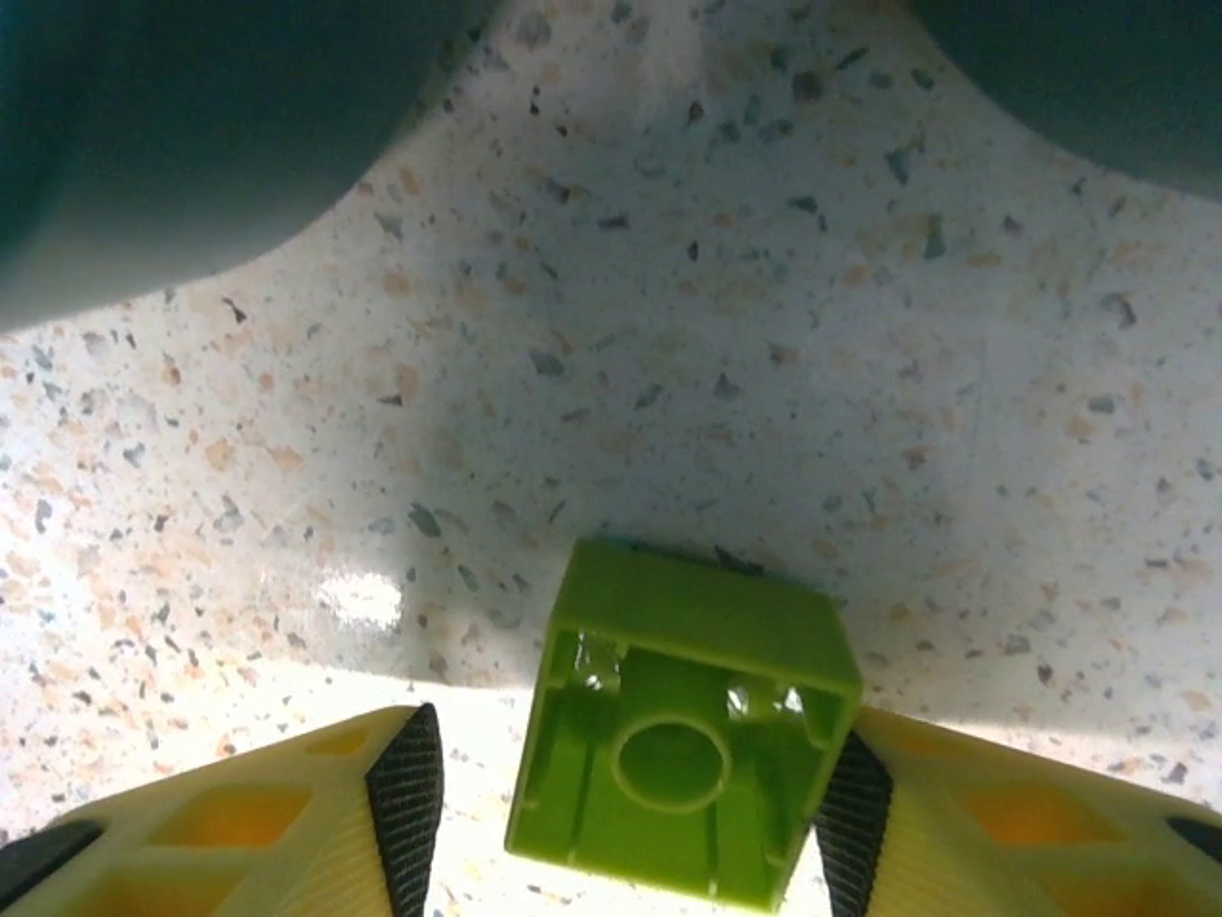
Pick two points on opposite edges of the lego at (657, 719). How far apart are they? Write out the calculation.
Real size ≈ 3.2 cm
Edges: (538, 692), (833, 760)
Size in the image = √((833 - 538)² + (760 - 692)²) = 303 px
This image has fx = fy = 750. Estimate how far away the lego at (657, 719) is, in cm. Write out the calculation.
Distance = focal length · real size / size in the image = 750 · 3.2 / 303 = 7.9 cm
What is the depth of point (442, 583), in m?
0.099
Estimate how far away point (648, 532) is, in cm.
9.4
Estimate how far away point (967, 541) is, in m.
0.090
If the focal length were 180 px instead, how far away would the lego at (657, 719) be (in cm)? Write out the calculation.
Distance = focal length · real size / size in the image = 180 · 3.2 / 303 = 1.9 cm
